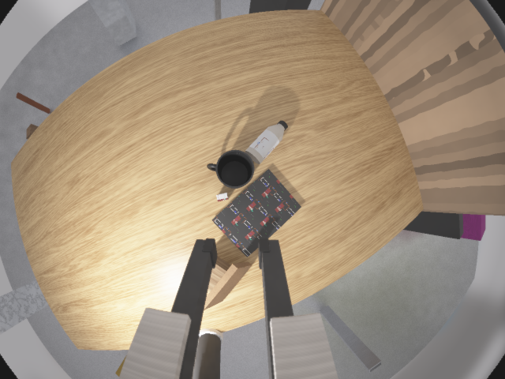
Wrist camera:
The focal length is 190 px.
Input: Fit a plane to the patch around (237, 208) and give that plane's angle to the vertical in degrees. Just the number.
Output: 90
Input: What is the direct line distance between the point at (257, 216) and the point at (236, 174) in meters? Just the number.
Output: 0.13
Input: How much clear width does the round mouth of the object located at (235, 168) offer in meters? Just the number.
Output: 0.08
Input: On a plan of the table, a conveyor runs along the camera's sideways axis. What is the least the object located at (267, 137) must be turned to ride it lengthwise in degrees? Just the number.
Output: 49
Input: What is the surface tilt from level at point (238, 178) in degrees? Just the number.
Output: 0
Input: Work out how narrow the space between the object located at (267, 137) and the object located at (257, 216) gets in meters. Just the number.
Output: 0.03
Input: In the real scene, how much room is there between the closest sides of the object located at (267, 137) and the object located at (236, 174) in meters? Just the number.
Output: 0.02
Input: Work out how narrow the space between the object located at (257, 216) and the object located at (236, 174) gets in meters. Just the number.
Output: 0.01
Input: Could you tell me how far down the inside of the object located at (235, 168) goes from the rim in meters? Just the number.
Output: 0.11
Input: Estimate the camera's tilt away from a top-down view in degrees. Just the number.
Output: 6
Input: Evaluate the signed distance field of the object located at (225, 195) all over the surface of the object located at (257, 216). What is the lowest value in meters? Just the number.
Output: 0.01
